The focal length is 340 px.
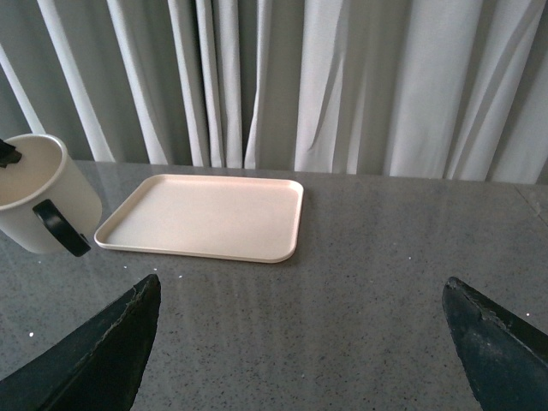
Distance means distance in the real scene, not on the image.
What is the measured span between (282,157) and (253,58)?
0.205m

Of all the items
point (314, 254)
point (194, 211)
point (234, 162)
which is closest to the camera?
point (314, 254)

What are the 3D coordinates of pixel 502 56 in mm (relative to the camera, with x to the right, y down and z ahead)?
(341, -228, 505)

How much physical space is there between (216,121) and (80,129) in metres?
0.347

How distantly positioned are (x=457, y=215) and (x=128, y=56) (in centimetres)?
64.5

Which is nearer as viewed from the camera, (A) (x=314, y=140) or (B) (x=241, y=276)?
(B) (x=241, y=276)

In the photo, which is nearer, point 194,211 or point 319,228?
point 319,228

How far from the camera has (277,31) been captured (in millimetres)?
572

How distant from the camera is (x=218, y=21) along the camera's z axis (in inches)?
22.43

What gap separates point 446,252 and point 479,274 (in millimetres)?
53

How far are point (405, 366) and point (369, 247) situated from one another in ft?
0.617

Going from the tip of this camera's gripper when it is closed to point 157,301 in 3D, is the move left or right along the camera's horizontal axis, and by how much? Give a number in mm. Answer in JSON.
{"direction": "left", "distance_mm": 41}

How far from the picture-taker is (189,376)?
333mm

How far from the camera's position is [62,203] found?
1.004ft

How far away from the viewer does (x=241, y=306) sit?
1.344ft

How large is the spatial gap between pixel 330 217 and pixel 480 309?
0.484 meters

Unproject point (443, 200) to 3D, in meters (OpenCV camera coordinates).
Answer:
(0.300, -0.015, 0.603)

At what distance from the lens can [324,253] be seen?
1.602 ft

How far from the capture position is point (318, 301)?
0.412 metres

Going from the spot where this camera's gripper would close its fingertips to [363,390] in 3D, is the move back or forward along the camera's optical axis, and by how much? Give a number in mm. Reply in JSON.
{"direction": "forward", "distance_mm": 218}

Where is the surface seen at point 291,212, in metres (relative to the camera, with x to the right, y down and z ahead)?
(0.029, 0.006, 0.575)

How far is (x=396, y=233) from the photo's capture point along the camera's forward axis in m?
0.524

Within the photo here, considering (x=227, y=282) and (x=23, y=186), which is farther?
(x=227, y=282)

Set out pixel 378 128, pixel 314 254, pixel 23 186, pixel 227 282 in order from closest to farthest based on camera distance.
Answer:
pixel 23 186 → pixel 227 282 → pixel 314 254 → pixel 378 128

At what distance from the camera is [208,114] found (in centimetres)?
66.9

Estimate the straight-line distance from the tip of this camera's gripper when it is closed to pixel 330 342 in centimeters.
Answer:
29.4

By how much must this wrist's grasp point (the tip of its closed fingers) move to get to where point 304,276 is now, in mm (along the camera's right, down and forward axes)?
(32, 66, 348)
